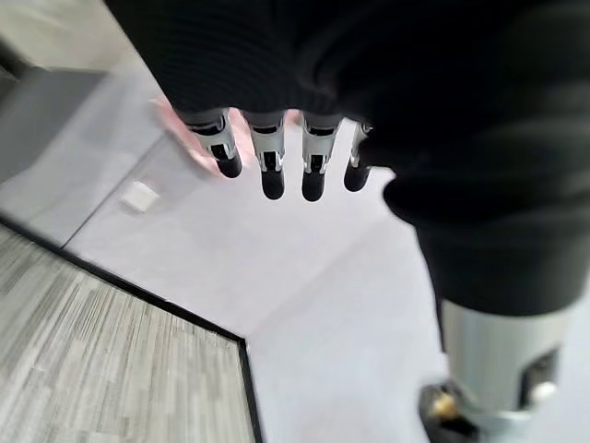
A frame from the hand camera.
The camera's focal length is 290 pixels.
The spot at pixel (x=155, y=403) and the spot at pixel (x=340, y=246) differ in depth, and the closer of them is the spot at pixel (x=155, y=403).
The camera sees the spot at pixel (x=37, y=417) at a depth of fifty-nine centimetres.
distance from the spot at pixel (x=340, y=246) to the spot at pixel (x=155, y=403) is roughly eighty-one centimetres
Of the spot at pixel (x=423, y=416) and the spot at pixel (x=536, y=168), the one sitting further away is the spot at pixel (x=423, y=416).
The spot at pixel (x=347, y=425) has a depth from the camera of eighty centimetres.
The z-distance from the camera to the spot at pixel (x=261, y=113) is eight centimetres.
